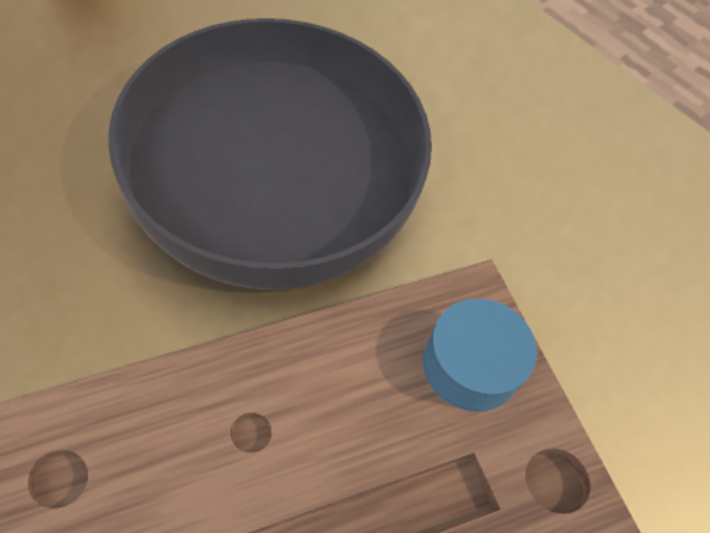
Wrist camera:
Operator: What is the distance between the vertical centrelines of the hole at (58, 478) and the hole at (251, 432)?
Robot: Around 4.9 centimeters.
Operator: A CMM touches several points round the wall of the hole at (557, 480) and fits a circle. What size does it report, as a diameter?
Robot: Around 1.7 centimeters.
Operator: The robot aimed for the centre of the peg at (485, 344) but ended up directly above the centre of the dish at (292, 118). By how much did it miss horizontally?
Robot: Around 9.2 centimeters.
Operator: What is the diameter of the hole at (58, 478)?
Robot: Around 1.5 centimeters.
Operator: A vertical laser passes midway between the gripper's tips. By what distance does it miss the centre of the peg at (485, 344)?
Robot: Around 8.6 centimeters.
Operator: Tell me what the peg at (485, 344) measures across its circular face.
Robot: Around 2.7 centimeters.
